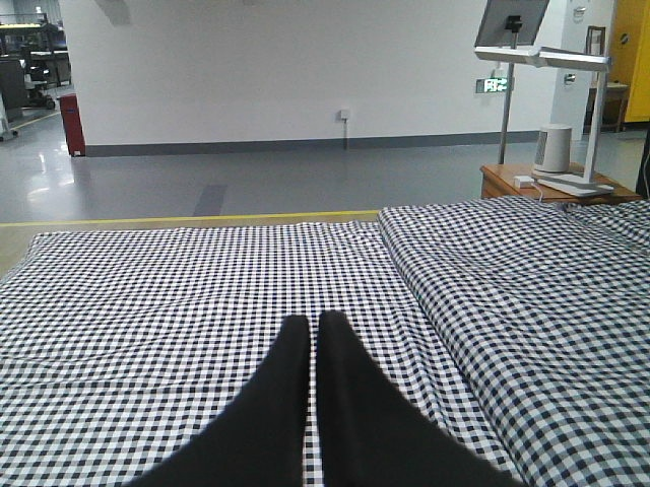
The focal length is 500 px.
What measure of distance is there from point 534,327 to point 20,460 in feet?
2.595

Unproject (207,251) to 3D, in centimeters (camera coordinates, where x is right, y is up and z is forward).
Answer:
(-28.5, -7.9, 135.0)

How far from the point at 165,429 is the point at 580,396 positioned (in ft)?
1.893

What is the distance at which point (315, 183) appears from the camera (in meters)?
3.654

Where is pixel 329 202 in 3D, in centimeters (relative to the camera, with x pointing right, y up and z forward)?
(10.2, 12.6, 325.5)

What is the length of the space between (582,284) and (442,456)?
1.011m

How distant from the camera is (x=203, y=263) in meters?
1.279

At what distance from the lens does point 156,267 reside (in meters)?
1.261

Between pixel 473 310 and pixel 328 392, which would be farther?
pixel 473 310

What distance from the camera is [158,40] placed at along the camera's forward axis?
4.206m

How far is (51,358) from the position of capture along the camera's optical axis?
909mm

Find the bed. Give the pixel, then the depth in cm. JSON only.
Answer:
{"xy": [183, 294], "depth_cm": 112.7}

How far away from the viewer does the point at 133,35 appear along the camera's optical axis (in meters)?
4.181

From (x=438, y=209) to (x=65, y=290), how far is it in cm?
97.1

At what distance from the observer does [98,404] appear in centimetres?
79.3

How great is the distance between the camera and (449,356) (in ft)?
2.876

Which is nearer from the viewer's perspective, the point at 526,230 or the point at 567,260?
the point at 567,260

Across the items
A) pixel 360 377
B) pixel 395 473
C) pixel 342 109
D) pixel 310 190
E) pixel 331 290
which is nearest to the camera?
pixel 395 473
